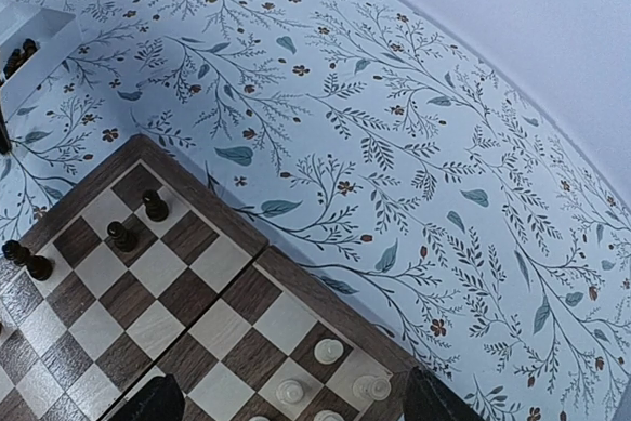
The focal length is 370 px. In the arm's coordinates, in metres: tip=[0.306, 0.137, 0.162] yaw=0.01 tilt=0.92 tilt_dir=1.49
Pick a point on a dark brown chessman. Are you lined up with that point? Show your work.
Dark brown chessman: at (156, 207)
Where the gripper would land if lowered vertically: (268, 386)
Gap right in the image ≈ -0.077 m
Gap up in the image ≈ 0.115 m
Image right, in the arm's axes = (cos(yaw), sin(yaw)) = (cos(0.01), sin(0.01)) = (1.000, 0.010)
Image up, in the arm's axes = (-sin(yaw), cos(yaw)) = (-0.010, 1.000)
Move = gap right * image right + gap up * image up = -0.077 * (1.000, 0.010) + 0.115 * (-0.010, 1.000) = (-0.078, 0.114) m
New position = tip + move = (0.306, 0.137) + (-0.078, 0.114) = (0.228, 0.251) m
Distance to move = sqrt((-0.078)^2 + 0.114^2) = 0.138 m
Lined up (within 0.02 m)? 0.138 >= 0.02, so no
